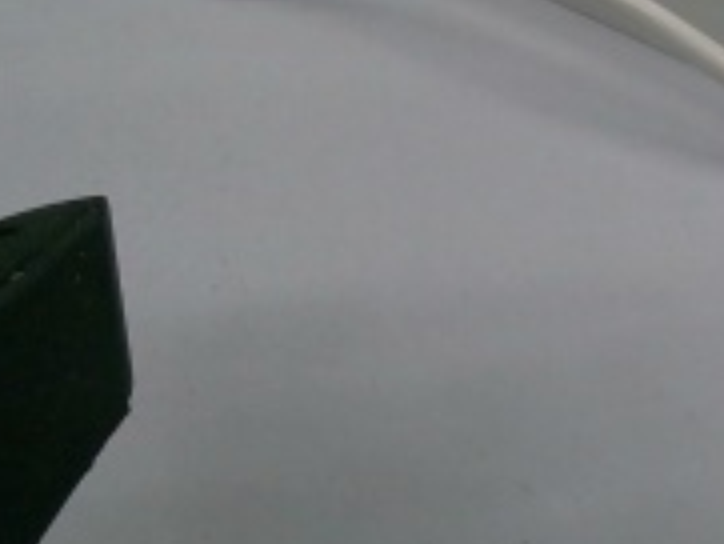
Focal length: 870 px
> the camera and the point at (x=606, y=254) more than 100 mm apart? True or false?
true
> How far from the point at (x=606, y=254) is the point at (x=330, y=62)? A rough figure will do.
77 mm
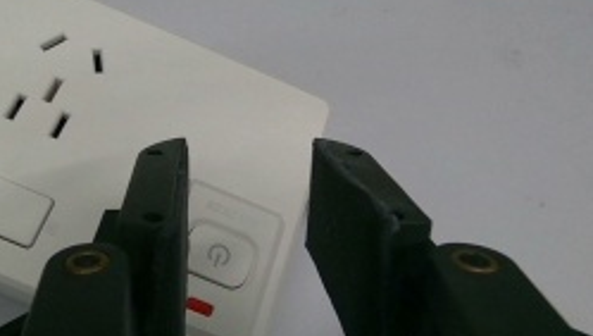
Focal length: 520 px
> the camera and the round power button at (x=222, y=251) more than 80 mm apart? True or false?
true
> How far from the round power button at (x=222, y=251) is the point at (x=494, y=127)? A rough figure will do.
134 mm
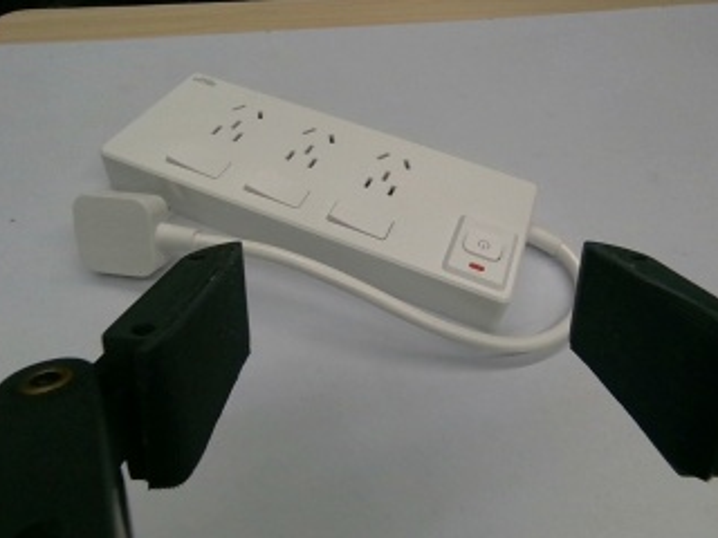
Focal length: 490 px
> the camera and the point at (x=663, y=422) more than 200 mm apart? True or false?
false
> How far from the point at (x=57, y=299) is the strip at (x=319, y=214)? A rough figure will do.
123 mm
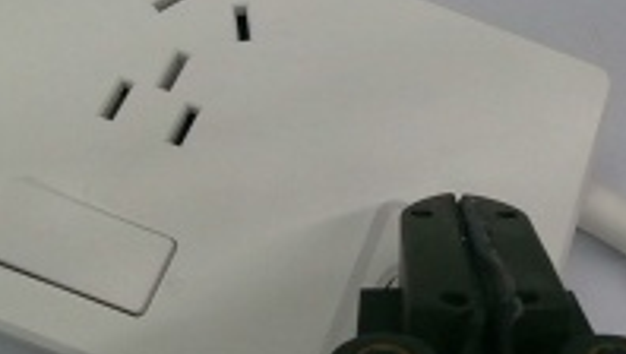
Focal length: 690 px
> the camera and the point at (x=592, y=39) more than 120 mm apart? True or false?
true
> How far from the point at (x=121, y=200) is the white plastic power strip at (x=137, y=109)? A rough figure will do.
17 mm
